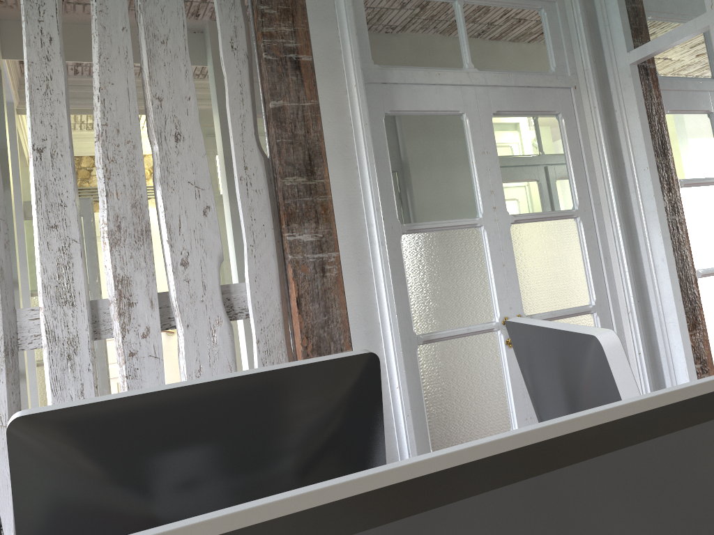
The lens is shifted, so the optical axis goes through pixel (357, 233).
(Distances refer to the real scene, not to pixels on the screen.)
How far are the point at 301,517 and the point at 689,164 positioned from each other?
10.7ft

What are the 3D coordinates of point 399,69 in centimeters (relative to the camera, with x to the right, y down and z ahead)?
(17, -63, 239)

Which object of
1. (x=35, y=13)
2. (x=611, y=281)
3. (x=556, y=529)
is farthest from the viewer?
(x=611, y=281)

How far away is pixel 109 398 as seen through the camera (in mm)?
757

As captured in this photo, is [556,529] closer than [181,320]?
Yes

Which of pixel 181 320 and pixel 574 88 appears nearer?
pixel 181 320

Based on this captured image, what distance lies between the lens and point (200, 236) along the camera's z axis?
197 cm

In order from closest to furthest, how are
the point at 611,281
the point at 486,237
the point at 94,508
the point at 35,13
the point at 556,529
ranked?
1. the point at 556,529
2. the point at 94,508
3. the point at 35,13
4. the point at 486,237
5. the point at 611,281

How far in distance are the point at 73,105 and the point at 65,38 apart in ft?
2.52

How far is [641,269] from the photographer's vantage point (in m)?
2.69

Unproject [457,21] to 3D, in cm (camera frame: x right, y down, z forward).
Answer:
(41, -88, 256)

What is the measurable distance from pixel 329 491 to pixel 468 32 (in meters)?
2.55

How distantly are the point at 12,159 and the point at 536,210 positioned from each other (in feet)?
10.3

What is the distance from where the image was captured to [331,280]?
2092 millimetres

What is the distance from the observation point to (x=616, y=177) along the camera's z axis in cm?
272

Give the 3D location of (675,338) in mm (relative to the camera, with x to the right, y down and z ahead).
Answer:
(1336, 441, 2585)

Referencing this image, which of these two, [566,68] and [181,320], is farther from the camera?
[566,68]

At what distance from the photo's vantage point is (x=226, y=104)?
2090 millimetres

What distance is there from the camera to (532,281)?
2516mm

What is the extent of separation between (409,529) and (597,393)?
0.55 m

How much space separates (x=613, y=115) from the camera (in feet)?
9.08

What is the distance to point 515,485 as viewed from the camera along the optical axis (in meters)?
0.30

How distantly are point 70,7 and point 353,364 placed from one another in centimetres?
308
